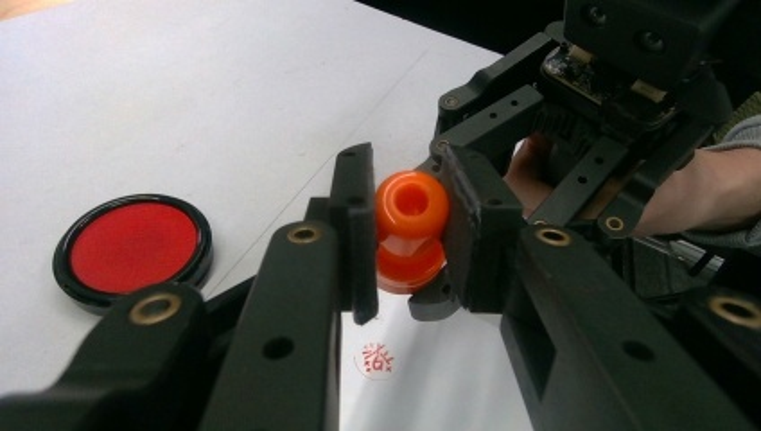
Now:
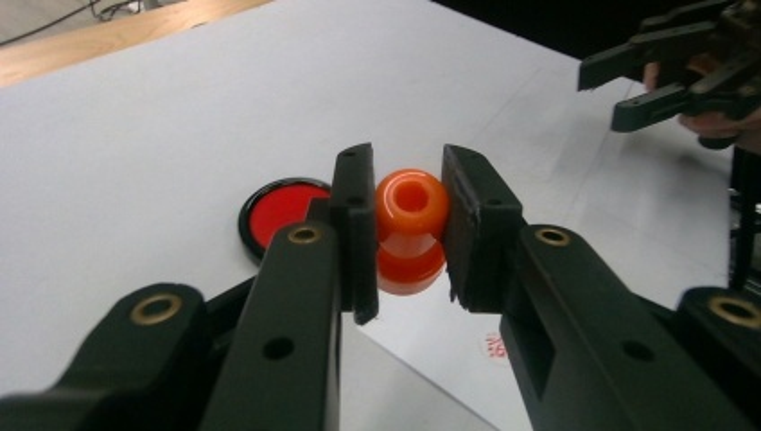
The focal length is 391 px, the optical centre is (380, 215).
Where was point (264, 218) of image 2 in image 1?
[92, 248]
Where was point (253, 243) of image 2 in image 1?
[73, 282]
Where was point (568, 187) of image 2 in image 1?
hidden
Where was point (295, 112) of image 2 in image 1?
[145, 116]
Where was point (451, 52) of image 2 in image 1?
[333, 38]
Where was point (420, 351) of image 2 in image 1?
hidden
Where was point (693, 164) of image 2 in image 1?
hidden
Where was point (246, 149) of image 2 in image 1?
[79, 166]
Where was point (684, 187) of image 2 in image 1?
hidden
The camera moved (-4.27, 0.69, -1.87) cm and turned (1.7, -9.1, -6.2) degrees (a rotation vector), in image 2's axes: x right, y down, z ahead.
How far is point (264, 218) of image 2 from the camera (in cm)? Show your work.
Same point in image 1: (92, 248)
Lens distortion: small
Without the rotation = (92, 248) rotated by (-1.7, 9.1, 6.2) degrees = (176, 231)
Shift in x = 176 - 264 = -88 px
Pixels from centre = 176 - 380 = -204 px
Depth = (focal length * move right - pixels from centre * move ahead) / shift = (391 * (-4.27) - (-204) * (-1.87)) / (-88) = (-1669.57 - 381.48) / (-88) = -2051.05 / (-88) = 23.3 cm
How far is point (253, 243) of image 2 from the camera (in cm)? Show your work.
Same point in image 1: (73, 282)
Lens distortion: small
Without the rotation = (73, 282) rotated by (-1.7, 9.1, 6.2) degrees = (157, 259)
Shift in x = 157 - 253 = -96 px
Pixels from centre = 157 - 380 = -223 px
Depth = (focal length * move right - pixels from centre * move ahead) / shift = (391 * (-4.27) - (-223) * (-1.87)) / (-96) = (-1669.57 - 417.01) / (-96) = -2086.58 / (-96) = 21.7 cm
